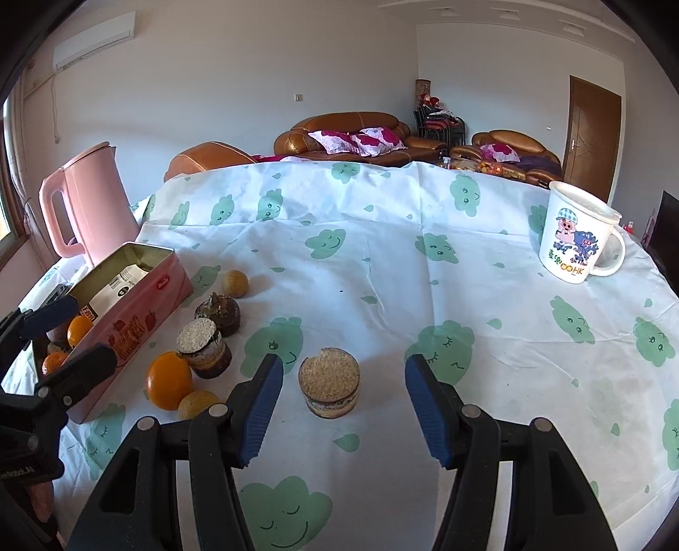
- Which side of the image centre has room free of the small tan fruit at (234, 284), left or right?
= right
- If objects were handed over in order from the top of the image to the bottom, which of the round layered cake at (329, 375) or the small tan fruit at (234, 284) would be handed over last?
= the round layered cake
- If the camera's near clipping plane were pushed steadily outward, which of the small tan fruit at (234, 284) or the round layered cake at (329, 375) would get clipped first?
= the round layered cake
